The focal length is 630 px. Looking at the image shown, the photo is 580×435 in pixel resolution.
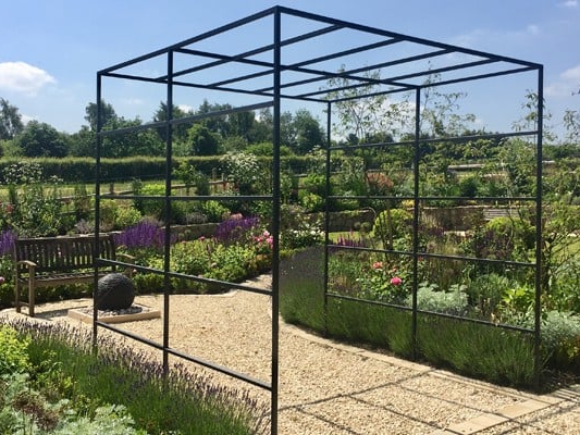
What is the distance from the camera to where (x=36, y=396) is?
296 centimetres

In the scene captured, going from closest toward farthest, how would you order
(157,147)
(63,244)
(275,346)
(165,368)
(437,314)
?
1. (275,346)
2. (165,368)
3. (437,314)
4. (63,244)
5. (157,147)

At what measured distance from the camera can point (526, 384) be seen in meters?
5.19

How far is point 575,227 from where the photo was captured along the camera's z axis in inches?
296

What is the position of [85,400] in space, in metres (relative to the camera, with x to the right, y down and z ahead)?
(-1.25, 1.12, 3.85)

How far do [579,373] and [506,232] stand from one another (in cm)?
508

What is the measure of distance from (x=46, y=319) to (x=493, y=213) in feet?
50.9

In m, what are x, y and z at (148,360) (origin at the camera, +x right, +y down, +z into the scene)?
(-1.11, 1.12, 4.94)

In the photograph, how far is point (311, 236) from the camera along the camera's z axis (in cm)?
1378

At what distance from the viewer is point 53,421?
2701 mm

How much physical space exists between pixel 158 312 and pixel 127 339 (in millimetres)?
1250

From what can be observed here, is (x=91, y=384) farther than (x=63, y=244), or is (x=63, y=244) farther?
(x=63, y=244)

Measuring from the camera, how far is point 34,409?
104 inches

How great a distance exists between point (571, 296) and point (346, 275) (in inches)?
106

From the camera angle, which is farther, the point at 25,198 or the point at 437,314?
the point at 25,198

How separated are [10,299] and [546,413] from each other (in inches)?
270

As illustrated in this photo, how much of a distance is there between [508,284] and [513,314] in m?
1.35

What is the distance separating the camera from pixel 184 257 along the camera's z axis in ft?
35.1

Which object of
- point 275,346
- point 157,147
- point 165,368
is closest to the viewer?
point 275,346

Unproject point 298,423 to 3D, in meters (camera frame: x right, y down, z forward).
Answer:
(0.06, 1.42, 4.34)

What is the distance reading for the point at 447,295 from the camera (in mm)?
6607

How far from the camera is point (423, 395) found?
16.3 ft

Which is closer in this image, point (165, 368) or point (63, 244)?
point (165, 368)
